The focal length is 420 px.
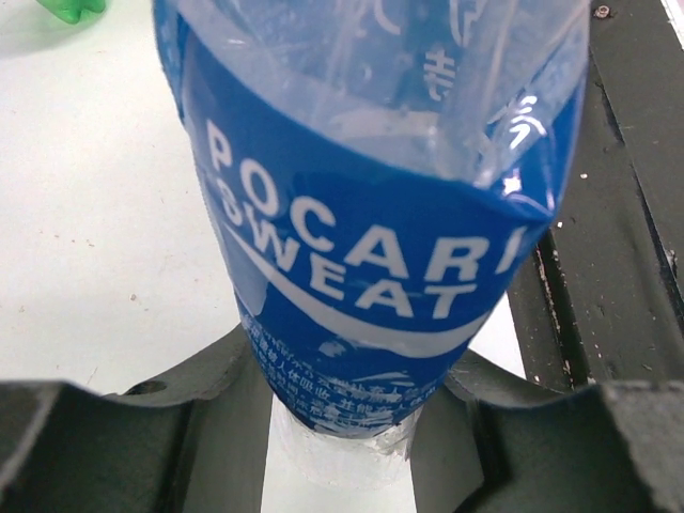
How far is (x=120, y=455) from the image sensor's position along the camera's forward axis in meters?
0.05

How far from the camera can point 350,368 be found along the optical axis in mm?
65

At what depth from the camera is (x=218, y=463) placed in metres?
0.08

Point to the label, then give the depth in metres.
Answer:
[374, 214], 0.046 metres

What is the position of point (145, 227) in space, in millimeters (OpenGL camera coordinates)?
(-146, 24, -305)

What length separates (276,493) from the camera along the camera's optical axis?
24.1 centimetres

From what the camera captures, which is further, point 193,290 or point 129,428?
point 193,290

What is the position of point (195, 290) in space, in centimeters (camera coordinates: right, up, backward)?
(-10.3, -2.1, -28.5)

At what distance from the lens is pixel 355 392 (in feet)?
0.23

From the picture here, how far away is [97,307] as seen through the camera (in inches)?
11.46

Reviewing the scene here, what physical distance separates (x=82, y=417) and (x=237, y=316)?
0.24m

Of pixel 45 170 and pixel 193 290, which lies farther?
pixel 45 170

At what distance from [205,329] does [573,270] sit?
23.5cm

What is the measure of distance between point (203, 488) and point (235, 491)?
0.068 feet

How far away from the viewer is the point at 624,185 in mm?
261

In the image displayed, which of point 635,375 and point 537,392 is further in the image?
point 635,375

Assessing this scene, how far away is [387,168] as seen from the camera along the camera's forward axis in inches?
1.73

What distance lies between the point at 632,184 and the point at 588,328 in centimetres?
9.8
